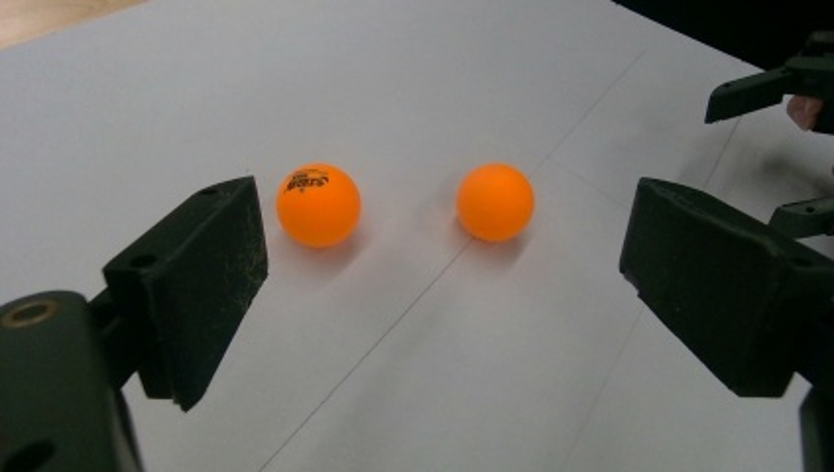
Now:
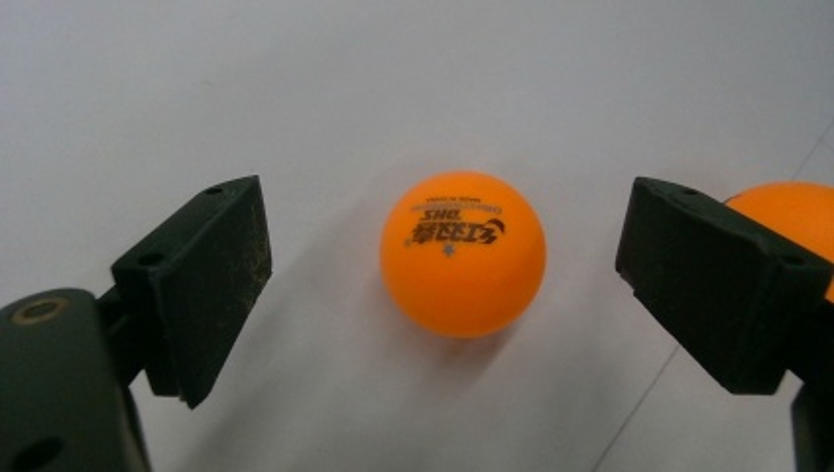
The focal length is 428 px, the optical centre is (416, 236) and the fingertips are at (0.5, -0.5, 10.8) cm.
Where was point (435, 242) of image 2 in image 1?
[296, 187]
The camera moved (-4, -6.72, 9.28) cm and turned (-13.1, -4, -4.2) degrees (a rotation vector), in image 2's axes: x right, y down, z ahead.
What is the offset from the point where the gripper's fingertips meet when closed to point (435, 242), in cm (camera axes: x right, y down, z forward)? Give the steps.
In image 1: (296, 187)
Lens distortion: small
Without the rotation = (296, 187) rotated by (13.1, 4, 4.2) degrees = (330, 77)
Parallax in y = 77 - 242 = -165 px
Pixels from centre = 77 - 236 = -159 px
Depth = (focal length * move down - pixels from centre * move ahead) / parallax = (428 * (-6.72) - (-159) * 9.28) / (-165) = (-2876.16 - (-1475.52)) / (-165) = -1400.64 / (-165) = 8.5 cm
Right of the camera = (x - centre x) * depth / focal length = (435 - 416) * 8.5 / 428 = 0.4 cm
Down from the camera = (y - centre y) * depth / focal length = (242 - 236) * 8.5 / 428 = 0.1 cm
Offset = (right, down, depth) - fingertips = (0.4, 0.1, 8.5) - (0.5, -0.5, 10.8) = (-0.1, 0.6, -2.3) cm
Between the fingers? yes
